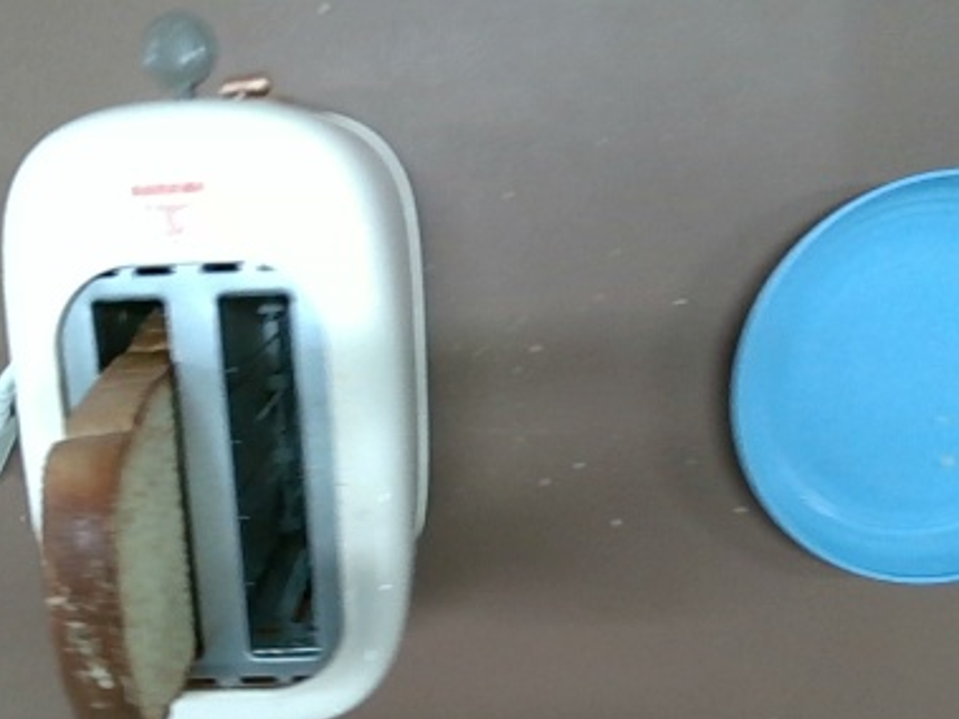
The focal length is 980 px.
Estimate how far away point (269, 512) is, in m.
0.351
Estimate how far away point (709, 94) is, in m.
0.451
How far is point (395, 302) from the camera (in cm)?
33.5
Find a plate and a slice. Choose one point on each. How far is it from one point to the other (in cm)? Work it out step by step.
Plate: at (947, 381), depth ≈ 47.1 cm
Slice: at (120, 601), depth ≈ 26.3 cm
Difference in the image plane ≈ 34.1 cm
Depth difference = 47.1 - 26.3 = 20.8 cm
Straight-line distance = sqrt(difference in the image plane^2 + depth difference^2) = sqrt(34.1^2 + 20.8^2) = 39.9 cm
